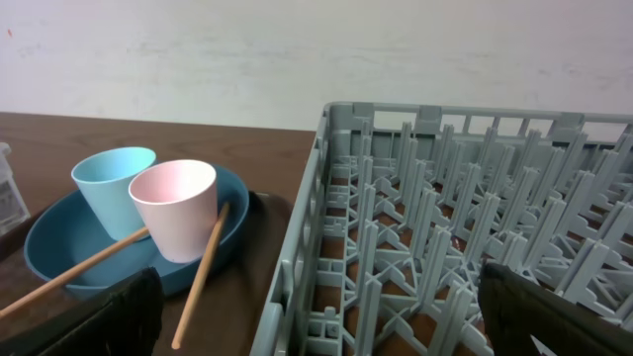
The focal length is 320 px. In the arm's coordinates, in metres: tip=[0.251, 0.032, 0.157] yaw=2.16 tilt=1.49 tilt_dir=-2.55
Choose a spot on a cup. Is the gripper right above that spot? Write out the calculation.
Cup: pixel (172, 189)
Where the gripper would land: below the image
Error right in the image ≈ -0.146 m
Error up in the image ≈ 0.213 m
Image right, in the arm's axes = (cos(yaw), sin(yaw)) = (cos(2.16), sin(2.16)) = (-0.556, 0.831)
Image up, in the arm's axes = (-sin(yaw), cos(yaw)) = (-0.831, -0.556)
Move = error right * image right + error up * image up = -0.146 * (-0.556, 0.831) + 0.213 * (-0.831, -0.556) = (-0.096, -0.240) m
Goal = tip + move = (0.251, 0.032) + (-0.096, -0.240) = (0.155, -0.208) m
Distance to move = sqrt((-0.096)^2 + (-0.240)^2) = 0.258 m
Lined up (within 0.02 m)? 0.258 >= 0.02, so no
